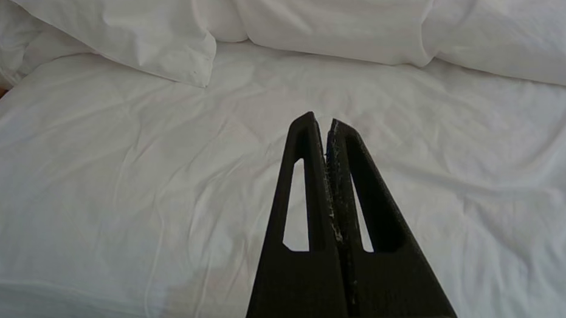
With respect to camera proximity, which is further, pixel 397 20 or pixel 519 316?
pixel 397 20

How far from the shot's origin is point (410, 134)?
1.631ft

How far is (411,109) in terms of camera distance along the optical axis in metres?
0.536

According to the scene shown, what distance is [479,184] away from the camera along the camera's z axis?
0.435 metres

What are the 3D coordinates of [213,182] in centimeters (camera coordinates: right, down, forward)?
(-7.8, 2.7, 44.9)

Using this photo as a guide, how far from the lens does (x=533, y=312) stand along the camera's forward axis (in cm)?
35.3

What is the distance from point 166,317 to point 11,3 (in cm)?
59.7

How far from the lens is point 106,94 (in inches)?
22.82

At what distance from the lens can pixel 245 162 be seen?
46.9 centimetres

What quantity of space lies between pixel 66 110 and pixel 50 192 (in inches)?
6.07

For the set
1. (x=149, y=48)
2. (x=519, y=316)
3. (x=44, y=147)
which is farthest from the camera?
(x=149, y=48)

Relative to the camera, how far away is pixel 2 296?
41.8 centimetres

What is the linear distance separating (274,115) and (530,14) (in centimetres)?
39.2

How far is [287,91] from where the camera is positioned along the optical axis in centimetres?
57.6

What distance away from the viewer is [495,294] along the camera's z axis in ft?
1.181

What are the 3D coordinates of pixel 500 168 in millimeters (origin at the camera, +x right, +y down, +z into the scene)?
(254, 11, 450)

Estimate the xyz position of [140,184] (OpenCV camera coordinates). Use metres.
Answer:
(-0.162, 0.028, 0.451)

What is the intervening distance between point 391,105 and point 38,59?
0.590m

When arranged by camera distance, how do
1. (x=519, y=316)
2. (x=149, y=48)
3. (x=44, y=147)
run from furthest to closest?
(x=149, y=48) > (x=44, y=147) > (x=519, y=316)

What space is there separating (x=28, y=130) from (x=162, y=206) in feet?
0.808

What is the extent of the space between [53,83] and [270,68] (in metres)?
0.333

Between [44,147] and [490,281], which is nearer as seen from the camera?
[490,281]

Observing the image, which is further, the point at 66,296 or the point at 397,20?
the point at 397,20
